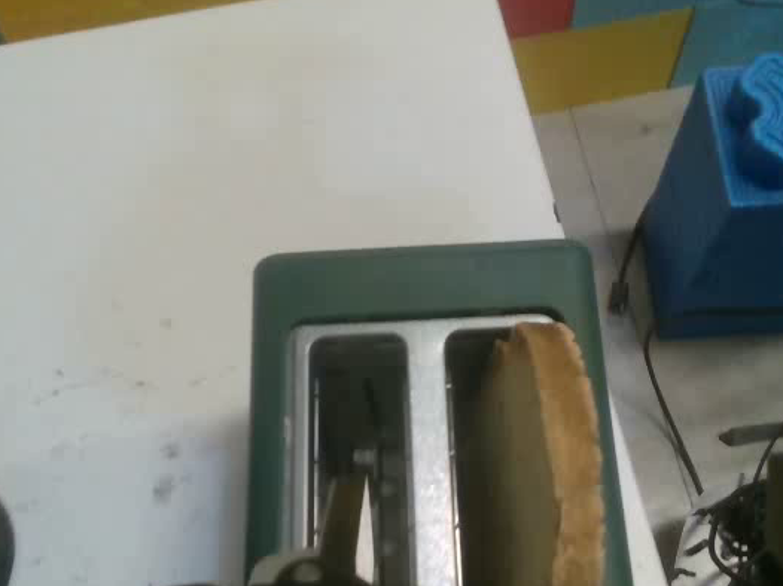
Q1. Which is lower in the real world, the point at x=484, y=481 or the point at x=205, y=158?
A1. point at x=205, y=158

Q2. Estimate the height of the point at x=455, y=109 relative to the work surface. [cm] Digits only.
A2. 0.0

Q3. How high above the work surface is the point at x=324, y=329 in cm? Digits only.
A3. 15.7

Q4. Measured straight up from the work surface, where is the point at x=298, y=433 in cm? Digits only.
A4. 15.6

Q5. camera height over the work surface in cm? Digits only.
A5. 45.0

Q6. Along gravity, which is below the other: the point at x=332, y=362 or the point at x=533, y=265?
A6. point at x=332, y=362

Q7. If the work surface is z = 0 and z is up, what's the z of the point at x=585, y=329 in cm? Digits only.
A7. 16.1

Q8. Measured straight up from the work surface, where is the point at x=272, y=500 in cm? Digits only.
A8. 15.6

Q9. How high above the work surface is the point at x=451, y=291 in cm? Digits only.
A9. 15.8

